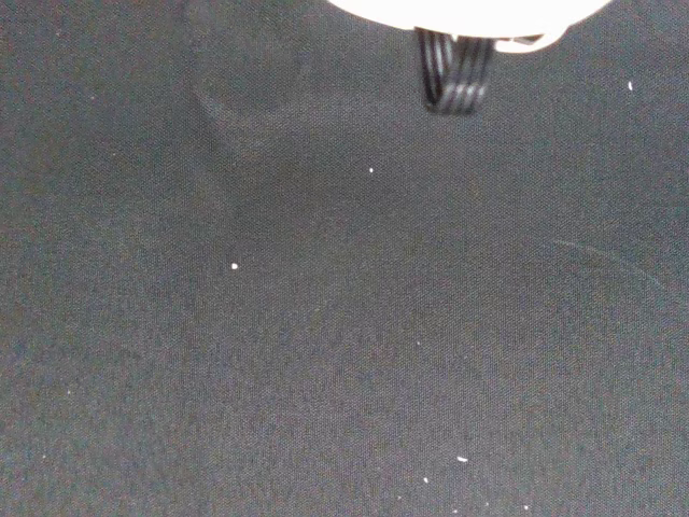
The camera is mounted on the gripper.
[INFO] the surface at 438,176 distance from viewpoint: 21.6 centimetres.
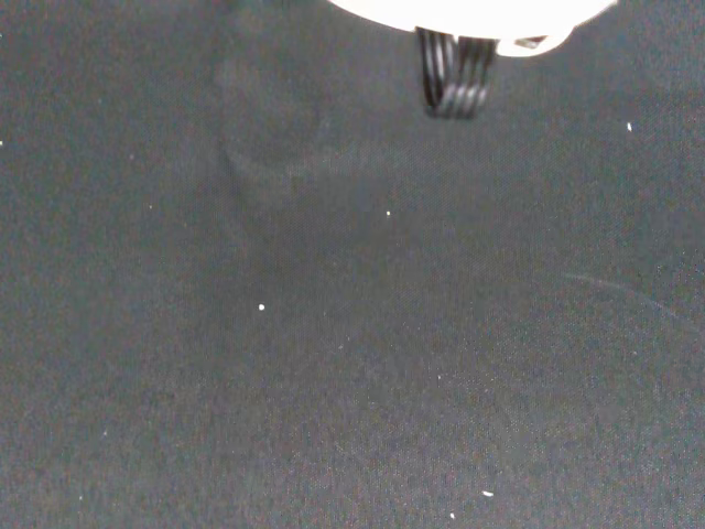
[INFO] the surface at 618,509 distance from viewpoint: 22.7 centimetres.
